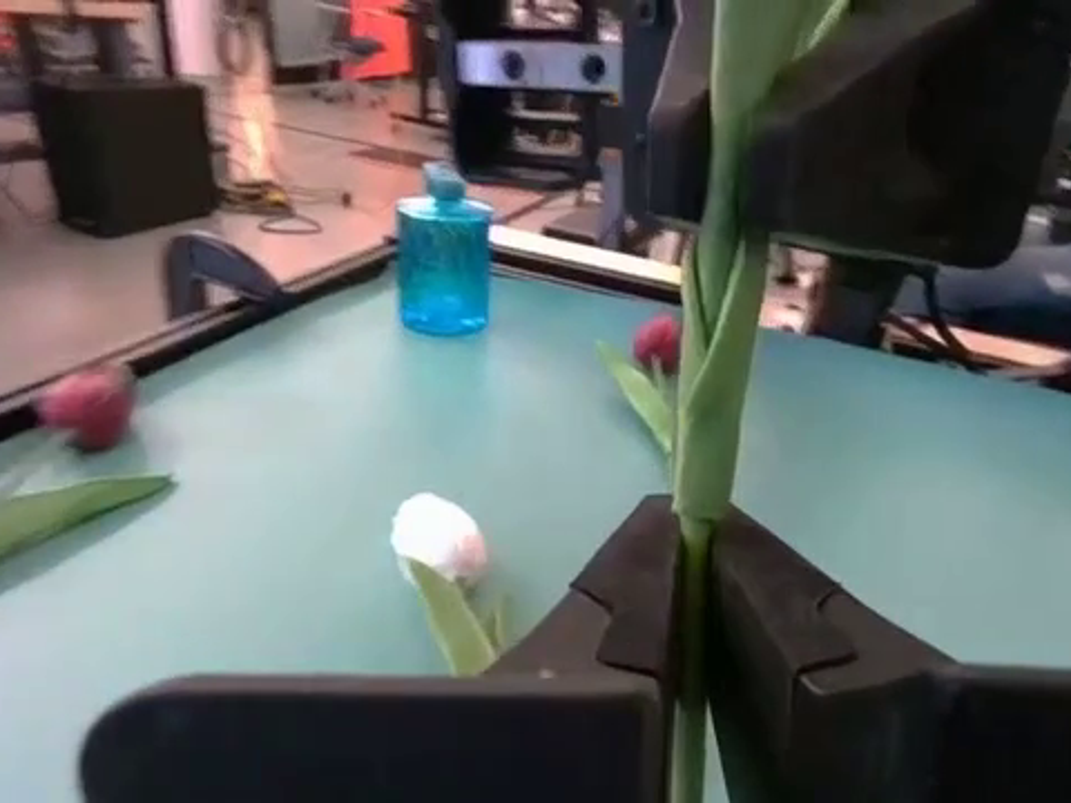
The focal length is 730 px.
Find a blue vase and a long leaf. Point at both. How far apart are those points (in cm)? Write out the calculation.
Blue vase: at (442, 221), depth ≈ 47.0 cm
Long leaf: at (645, 398), depth ≈ 43.0 cm
Offset in the image plane ≈ 17.4 cm
Depth offset = 47.0 - 43.0 = 4.0 cm
Total distance = √(offset in the image plane² + depth offset²) = √(17.4² + 4.0²) = 17.9 cm
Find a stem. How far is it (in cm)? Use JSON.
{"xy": [695, 527], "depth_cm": 9.2}
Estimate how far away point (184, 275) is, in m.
0.480
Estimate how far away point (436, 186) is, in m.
0.472
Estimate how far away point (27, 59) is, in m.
2.982
